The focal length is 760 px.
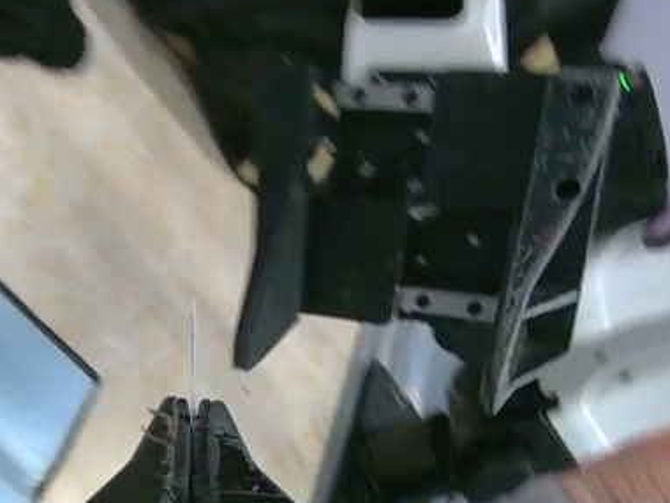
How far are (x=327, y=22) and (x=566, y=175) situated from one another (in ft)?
0.957

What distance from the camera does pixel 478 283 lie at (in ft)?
1.034

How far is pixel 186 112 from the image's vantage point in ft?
1.848

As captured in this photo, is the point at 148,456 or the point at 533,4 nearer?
the point at 148,456

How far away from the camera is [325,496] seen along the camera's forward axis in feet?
1.686

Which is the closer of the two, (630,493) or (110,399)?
(110,399)

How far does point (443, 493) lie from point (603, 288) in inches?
7.87

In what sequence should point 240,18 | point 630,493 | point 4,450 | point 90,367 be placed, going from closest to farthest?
point 4,450
point 90,367
point 240,18
point 630,493

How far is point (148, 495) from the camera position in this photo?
9.0 centimetres

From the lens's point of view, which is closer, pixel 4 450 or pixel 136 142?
pixel 4 450

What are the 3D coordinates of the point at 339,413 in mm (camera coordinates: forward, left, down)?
(573, -2, 122)

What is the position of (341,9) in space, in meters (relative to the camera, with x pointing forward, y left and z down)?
(0.514, -0.001, -0.155)

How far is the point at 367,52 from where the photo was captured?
311 mm

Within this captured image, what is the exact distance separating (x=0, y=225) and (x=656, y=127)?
0.302m

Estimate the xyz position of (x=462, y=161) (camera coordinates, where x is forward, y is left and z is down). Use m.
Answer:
(0.296, -0.045, -0.032)

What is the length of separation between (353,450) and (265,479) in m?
0.469

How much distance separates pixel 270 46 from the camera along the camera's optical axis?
532 mm

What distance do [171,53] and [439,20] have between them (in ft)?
1.065

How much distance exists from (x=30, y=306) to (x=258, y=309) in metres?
0.165

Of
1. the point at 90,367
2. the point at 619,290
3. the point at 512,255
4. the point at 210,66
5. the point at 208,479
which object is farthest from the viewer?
the point at 210,66

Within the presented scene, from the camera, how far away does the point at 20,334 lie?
335 millimetres

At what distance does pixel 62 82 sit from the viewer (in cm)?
45.2

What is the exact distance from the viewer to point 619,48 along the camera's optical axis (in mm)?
705
